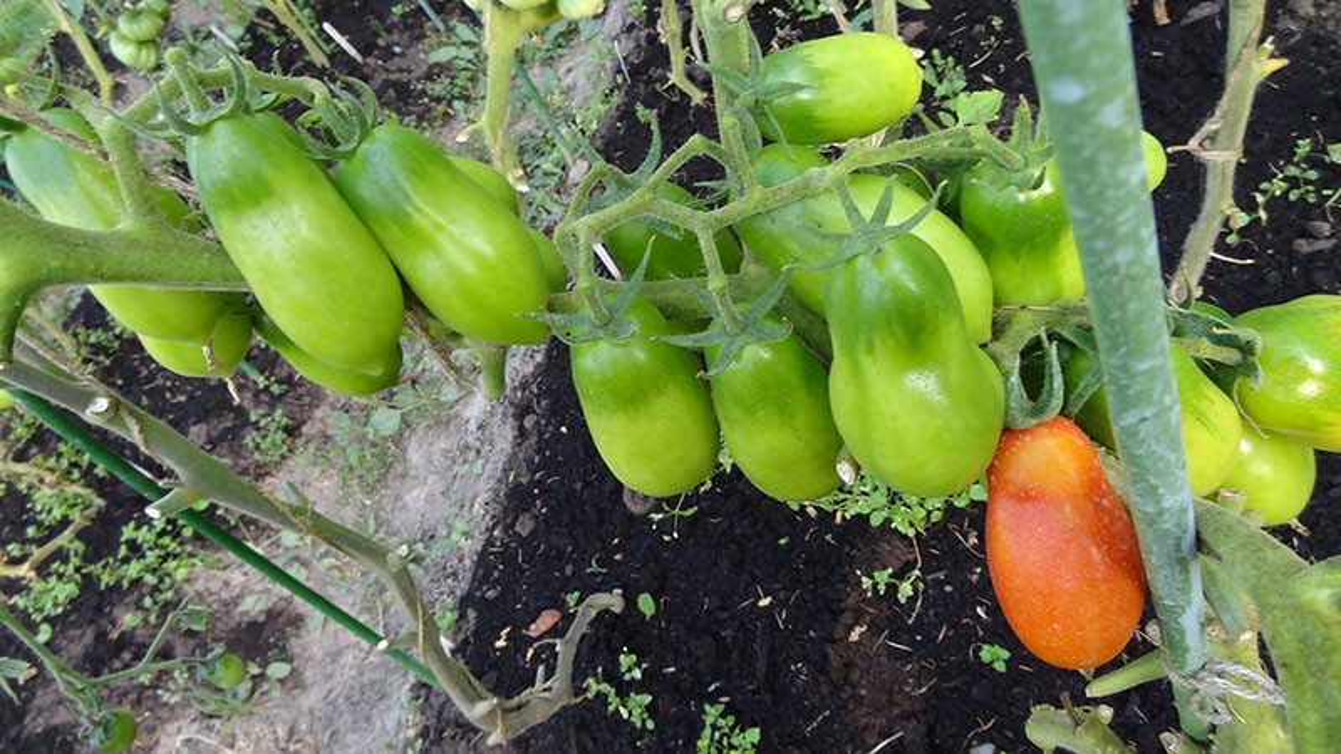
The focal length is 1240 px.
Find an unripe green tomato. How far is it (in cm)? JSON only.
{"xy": [297, 240], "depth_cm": 30.3}
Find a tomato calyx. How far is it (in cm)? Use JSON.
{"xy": [735, 327], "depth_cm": 32.7}
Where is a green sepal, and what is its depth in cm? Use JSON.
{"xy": [864, 230], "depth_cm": 31.2}
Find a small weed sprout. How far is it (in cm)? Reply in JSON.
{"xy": [629, 701], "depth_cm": 69.8}
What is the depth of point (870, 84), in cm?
35.3
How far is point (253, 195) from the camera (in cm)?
30.1
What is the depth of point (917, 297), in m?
0.309
